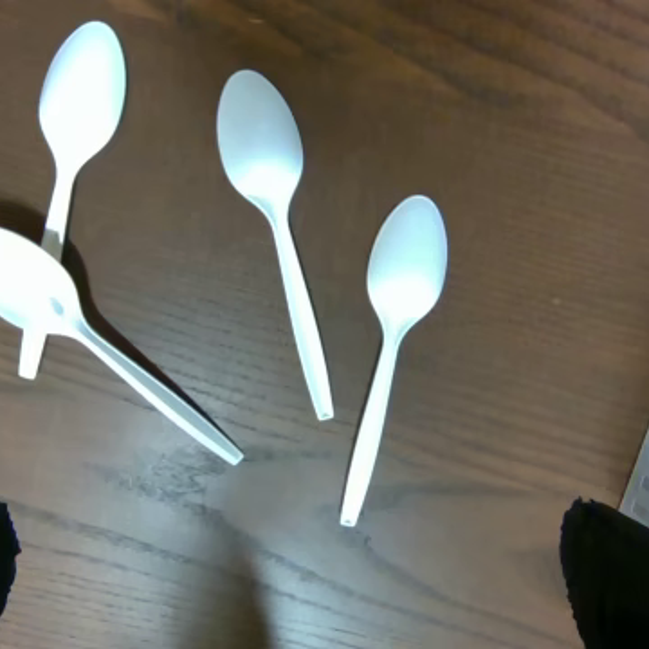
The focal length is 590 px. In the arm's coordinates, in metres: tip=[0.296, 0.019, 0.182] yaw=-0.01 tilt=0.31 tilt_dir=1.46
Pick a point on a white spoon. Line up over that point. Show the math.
White spoon: at (260, 141)
Going straight down, the gripper lands at: (267, 336)
Offset right in the picture ≈ -0.004 m
Offset up in the picture ≈ 0.091 m
Picture right, in the arm's axes = (cos(yaw), sin(yaw)) = (cos(-0.01), sin(-0.01)) = (1.000, -0.010)
Picture up, in the arm's axes = (-sin(yaw), cos(yaw)) = (0.010, 1.000)
Move = offset right * picture right + offset up * picture up = -0.004 * (1.000, -0.010) + 0.091 * (0.010, 1.000) = (-0.003, 0.091) m
Goal = tip + move = (0.296, 0.019) + (-0.003, 0.091) = (0.293, 0.110) m
Distance to move = sqrt((-0.003)^2 + 0.091^2) = 0.091 m
Lined up before the move (within 0.02 m)? 0.091 >= 0.02, so no
